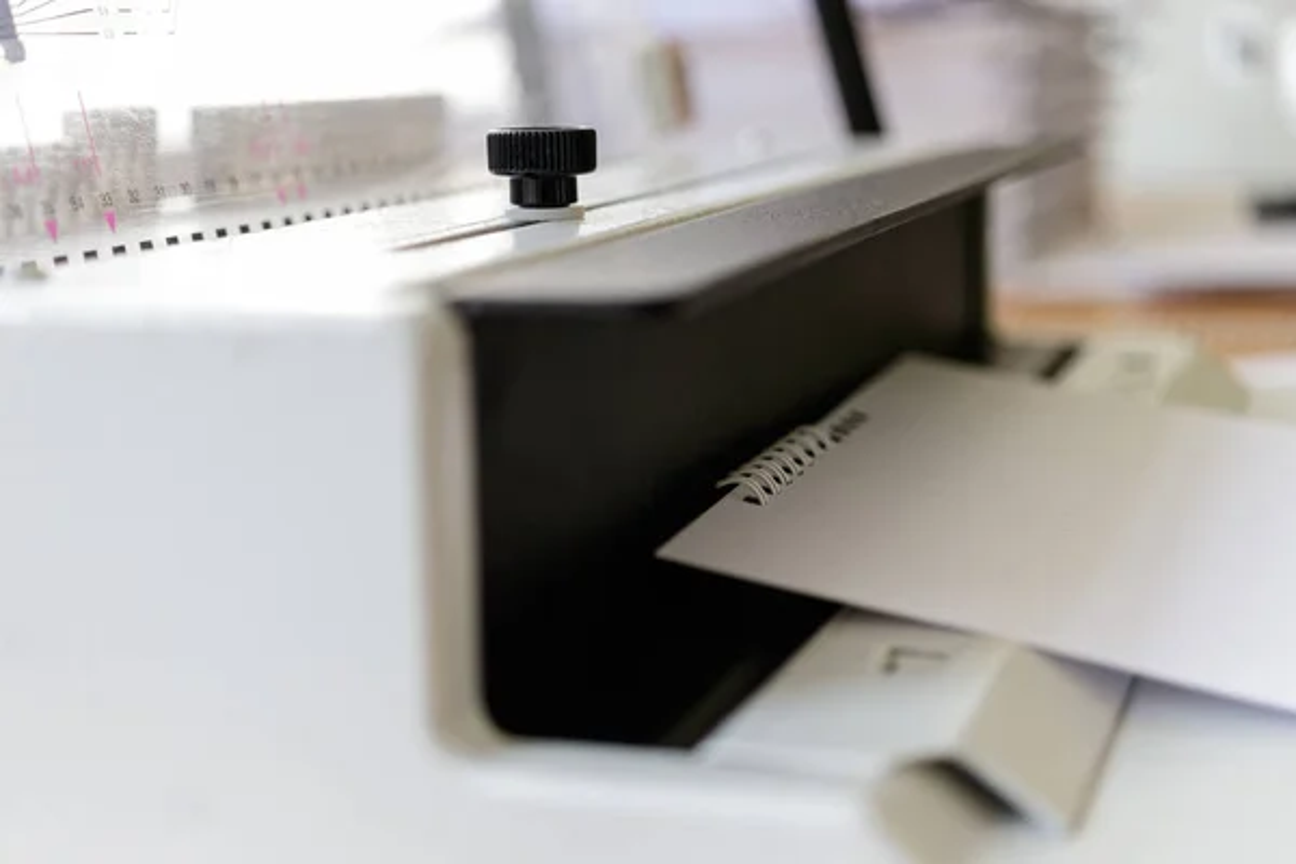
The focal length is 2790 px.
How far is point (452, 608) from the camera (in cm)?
49.9
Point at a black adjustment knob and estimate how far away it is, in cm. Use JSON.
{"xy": [543, 163], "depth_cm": 61.8}
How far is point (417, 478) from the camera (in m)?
0.490
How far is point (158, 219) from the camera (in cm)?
63.0
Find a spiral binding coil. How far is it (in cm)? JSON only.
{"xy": [778, 465], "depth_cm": 63.2}
